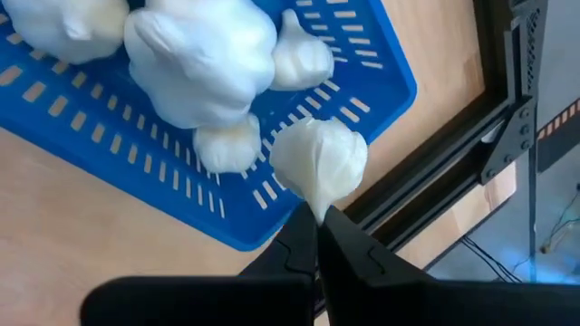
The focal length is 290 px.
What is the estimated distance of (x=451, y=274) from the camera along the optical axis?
2.525 metres

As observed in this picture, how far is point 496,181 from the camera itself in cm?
31.9

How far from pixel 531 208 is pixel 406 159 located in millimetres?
3023

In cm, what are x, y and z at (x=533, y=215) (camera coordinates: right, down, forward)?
(214.4, 45.6, 260.2)

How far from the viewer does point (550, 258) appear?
11.113 feet

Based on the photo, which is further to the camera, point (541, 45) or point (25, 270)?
point (541, 45)

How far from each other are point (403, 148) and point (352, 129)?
109 mm

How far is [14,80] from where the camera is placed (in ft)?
0.292

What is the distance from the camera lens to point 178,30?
0.093 m

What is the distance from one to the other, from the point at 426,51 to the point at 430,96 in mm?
36

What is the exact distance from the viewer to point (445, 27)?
0.192 metres

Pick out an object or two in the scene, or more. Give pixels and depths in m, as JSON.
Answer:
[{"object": "blue basket", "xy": [110, 155], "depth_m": 0.104}]

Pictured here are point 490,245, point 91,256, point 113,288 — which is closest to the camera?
point 113,288

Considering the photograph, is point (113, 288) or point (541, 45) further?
point (541, 45)

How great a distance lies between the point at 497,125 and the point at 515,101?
22mm

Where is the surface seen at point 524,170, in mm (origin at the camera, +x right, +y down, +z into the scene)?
(1696, 43, 2139)

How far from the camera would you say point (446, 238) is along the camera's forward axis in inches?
13.22

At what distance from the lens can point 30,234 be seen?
0.154 metres
